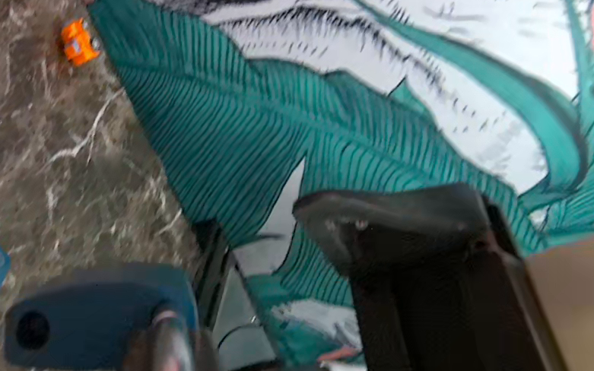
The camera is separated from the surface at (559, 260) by 0.230 m.
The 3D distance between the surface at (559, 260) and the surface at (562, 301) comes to 0.013 m.
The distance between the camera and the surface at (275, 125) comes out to 0.719 m.
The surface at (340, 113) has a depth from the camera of 0.708 m.
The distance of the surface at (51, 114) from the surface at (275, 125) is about 0.333 m.
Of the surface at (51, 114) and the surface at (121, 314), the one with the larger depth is the surface at (51, 114).
